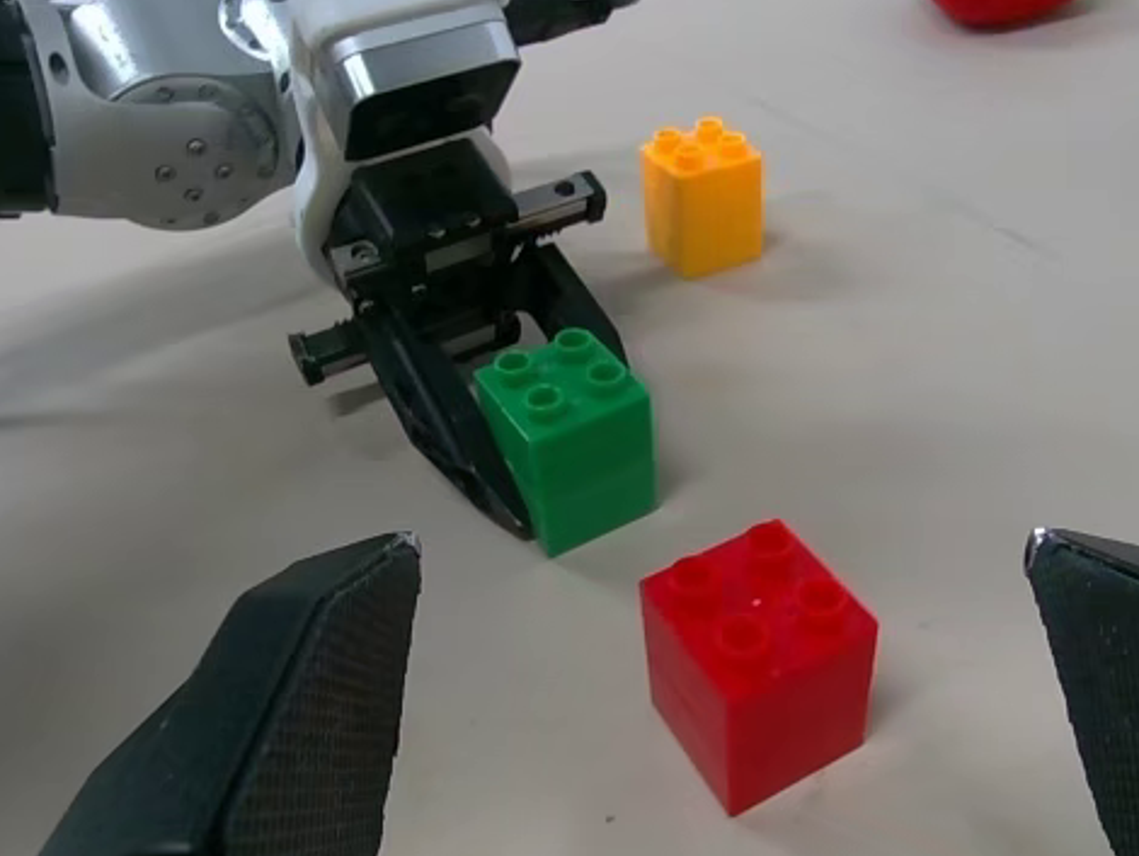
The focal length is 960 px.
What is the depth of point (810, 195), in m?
0.357
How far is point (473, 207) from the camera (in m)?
0.251
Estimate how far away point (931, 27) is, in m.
0.477
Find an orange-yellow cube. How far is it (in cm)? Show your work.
Pixel: (703, 195)
Edge pixels: (701, 117), (701, 275)
Apparent span = 275 - 117 = 158 px
Real span: about 5.3 cm
Distance from the camera = focal length * real span / apparent span = 960 * 5.3 / 158 = 32.2 cm
